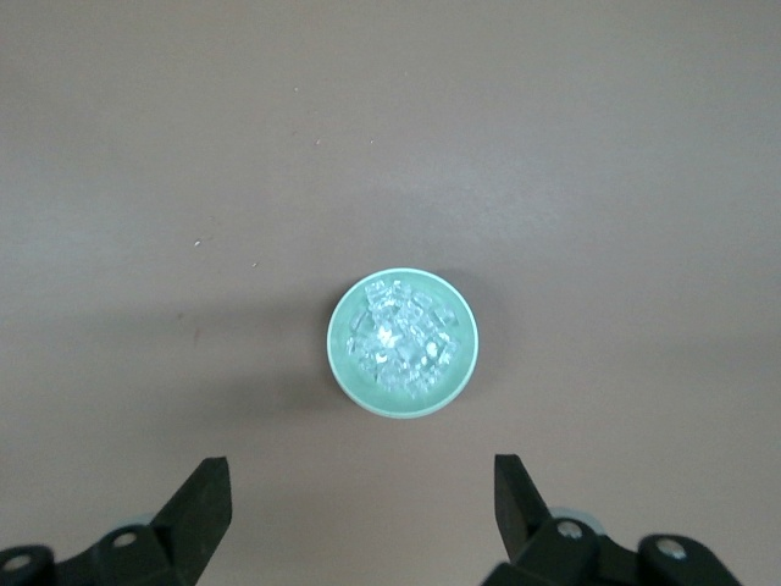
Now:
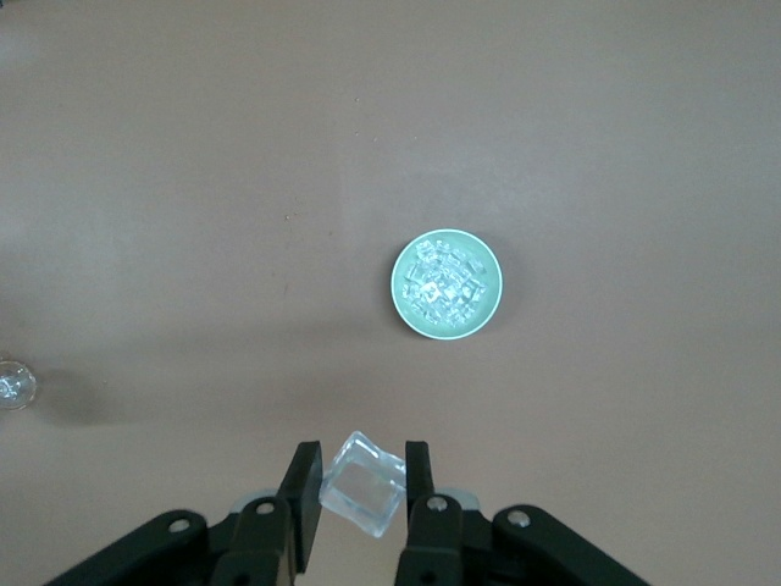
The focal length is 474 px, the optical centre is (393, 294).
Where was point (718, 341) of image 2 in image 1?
[762, 421]
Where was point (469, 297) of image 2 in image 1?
[435, 356]
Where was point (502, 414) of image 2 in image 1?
[475, 507]
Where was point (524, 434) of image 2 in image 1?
hidden
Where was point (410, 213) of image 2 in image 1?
[361, 241]
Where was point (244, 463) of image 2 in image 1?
hidden
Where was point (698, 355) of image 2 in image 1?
[735, 439]
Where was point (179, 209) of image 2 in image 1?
[58, 226]
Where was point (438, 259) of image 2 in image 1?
[395, 306]
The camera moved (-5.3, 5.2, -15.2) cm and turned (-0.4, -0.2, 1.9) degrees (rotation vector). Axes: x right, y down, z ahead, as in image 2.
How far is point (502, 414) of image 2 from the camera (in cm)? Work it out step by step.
Match in image 1: (475, 507)
Lens distortion: small
Corrected for the turn = (475, 507) rotated by (0.4, 0.2, -1.9) degrees = (483, 500)
Shift in y = 500 − 414 = 86 px
Pixels from centre = 500 − 294 = 206 px
Depth = (focal length × move down − pixels from centre × move ahead) ÷ shift = (474 × 5.2 − 206 × (-15.2)) ÷ 86 = (2464.8 − (-3131.2)) ÷ 86 = 5596 ÷ 86 = 65.1 cm
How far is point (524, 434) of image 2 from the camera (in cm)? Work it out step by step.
Match in image 1: hidden, so can't triangulate
Depth ≈ 64.6 cm
